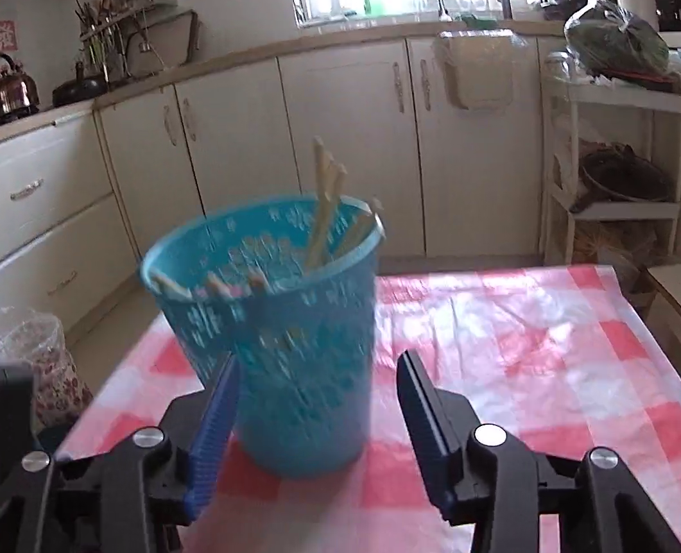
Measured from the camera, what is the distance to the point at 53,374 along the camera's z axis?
29.14 inches

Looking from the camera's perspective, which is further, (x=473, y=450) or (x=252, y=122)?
(x=252, y=122)

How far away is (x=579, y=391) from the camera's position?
0.870ft

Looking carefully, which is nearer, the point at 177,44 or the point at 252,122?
the point at 252,122

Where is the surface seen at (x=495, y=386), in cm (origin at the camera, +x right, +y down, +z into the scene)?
(12.5, 8.9, 29.3)

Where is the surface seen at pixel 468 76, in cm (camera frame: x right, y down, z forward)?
(31.5, -47.9, 83.3)

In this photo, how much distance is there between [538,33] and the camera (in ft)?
2.69

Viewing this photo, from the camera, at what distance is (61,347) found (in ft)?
2.52

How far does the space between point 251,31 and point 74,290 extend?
1.26 m

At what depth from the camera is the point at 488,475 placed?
0.229ft

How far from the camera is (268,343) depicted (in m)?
0.18

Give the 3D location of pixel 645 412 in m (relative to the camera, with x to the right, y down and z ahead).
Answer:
(0.237, 0.107, 0.224)

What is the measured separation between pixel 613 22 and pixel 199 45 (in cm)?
159.1

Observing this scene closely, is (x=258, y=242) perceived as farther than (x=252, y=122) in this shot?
No

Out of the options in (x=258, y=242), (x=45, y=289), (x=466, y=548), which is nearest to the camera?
(x=466, y=548)

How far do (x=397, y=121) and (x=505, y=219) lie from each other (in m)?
0.43

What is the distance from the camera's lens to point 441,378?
1.029 ft

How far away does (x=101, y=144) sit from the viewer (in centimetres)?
121.3

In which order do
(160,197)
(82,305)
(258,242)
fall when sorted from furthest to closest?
(160,197)
(82,305)
(258,242)

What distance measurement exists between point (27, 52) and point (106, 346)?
4.765ft

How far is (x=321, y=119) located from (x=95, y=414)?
0.99 meters

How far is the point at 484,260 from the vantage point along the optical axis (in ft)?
3.95

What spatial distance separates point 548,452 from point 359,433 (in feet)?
0.44
